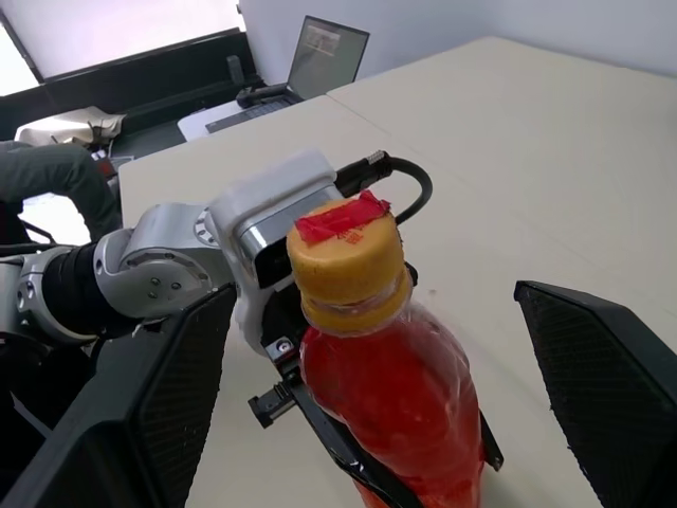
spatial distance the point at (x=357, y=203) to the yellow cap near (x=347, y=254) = 1.7 centimeters
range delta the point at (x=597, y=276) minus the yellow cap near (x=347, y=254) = 25.7 centimeters
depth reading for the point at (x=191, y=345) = 7.8 centimeters
